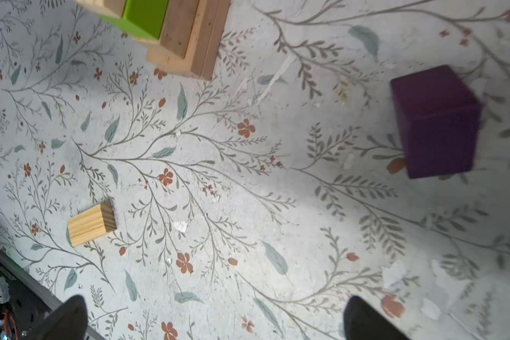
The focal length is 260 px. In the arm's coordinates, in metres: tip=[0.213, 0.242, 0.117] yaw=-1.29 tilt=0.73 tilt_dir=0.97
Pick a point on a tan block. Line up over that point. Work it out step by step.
Tan block: pixel (89, 224)
Spot straight below the gripper: (286, 246)
Gap right in the image ≈ -0.201 m
Gap up in the image ≈ 0.003 m
Image right, in the arm's axes = (cos(yaw), sin(yaw)) = (cos(-1.29), sin(-1.29)) = (0.277, -0.961)
Image up, in the arm's axes = (-sin(yaw), cos(yaw)) = (0.961, 0.277)
Move = gap right * image right + gap up * image up = -0.201 * (0.277, -0.961) + 0.003 * (0.961, 0.277) = (-0.053, 0.194) m
Goal = tip + move = (0.213, 0.242) + (-0.053, 0.194) = (0.160, 0.436) m
Length of the move = sqrt((-0.053)^2 + 0.194^2) = 0.201 m
Already lined up (within 0.02 m)? 0.201 >= 0.02, so no
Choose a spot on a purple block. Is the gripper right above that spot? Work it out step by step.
Purple block: pixel (437, 106)
Spot straight below the gripper: (286, 246)
Gap right in the image ≈ 0.084 m
Gap up in the image ≈ 0.078 m
Image right, in the arm's axes = (cos(yaw), sin(yaw)) = (cos(-1.29), sin(-1.29)) = (0.277, -0.961)
Image up, in the arm's axes = (-sin(yaw), cos(yaw)) = (0.961, 0.277)
Move = gap right * image right + gap up * image up = 0.084 * (0.277, -0.961) + 0.078 * (0.961, 0.277) = (0.098, -0.059) m
Goal = tip + move = (0.213, 0.242) + (0.098, -0.059) = (0.311, 0.183) m
Length of the move = sqrt(0.098^2 + (-0.059)^2) = 0.114 m
Lined up (within 0.02 m)? 0.114 >= 0.02, so no
